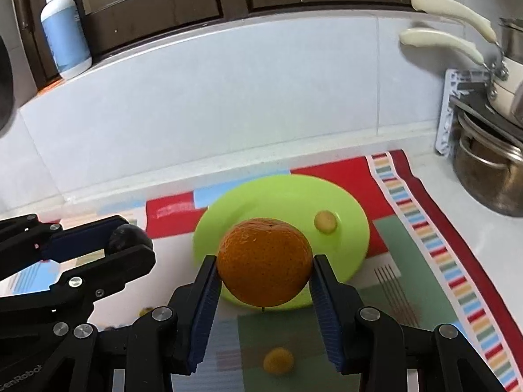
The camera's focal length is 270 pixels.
the orange at (264, 261) span across = 1.5 inches
camera-to-orange at (264, 261) distance = 3.8 inches
